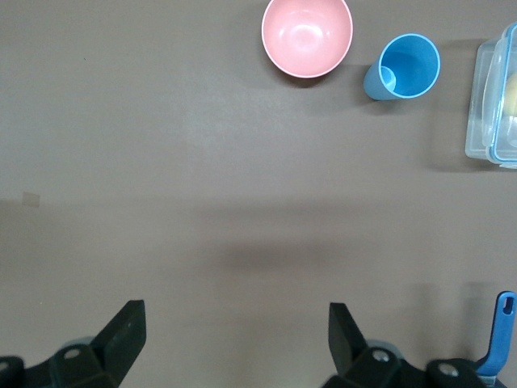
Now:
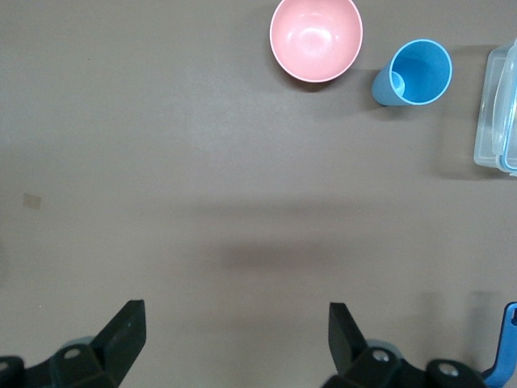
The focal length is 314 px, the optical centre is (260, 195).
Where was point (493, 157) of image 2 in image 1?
[483, 149]
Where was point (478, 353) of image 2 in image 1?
[472, 342]
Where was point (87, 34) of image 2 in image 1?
[83, 34]
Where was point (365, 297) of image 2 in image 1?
[360, 290]
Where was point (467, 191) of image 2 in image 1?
[459, 184]
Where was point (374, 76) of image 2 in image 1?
[365, 71]
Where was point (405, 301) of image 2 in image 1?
[400, 293]
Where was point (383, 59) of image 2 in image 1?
[373, 54]
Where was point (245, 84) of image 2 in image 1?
[239, 81]
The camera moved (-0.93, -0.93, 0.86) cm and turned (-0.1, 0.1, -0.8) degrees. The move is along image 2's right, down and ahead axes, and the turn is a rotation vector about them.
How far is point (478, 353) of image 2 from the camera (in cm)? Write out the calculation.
In image 1: (472, 342)
Lens distortion: small
Corrected for the turn = (472, 342) rotated by (0.1, -0.1, 0.8) degrees = (469, 344)
Shift in x = 469 − 478 = -9 px, too small to triangulate
Estimated depth ≈ 58.0 cm
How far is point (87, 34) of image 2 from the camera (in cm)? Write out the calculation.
In image 1: (83, 34)
Lens distortion: small
Corrected for the turn = (83, 34) rotated by (0.1, -0.1, 0.8) degrees = (84, 31)
Shift in x = 84 − 87 = -3 px, too small to triangulate
Estimated depth ≈ 50.1 cm
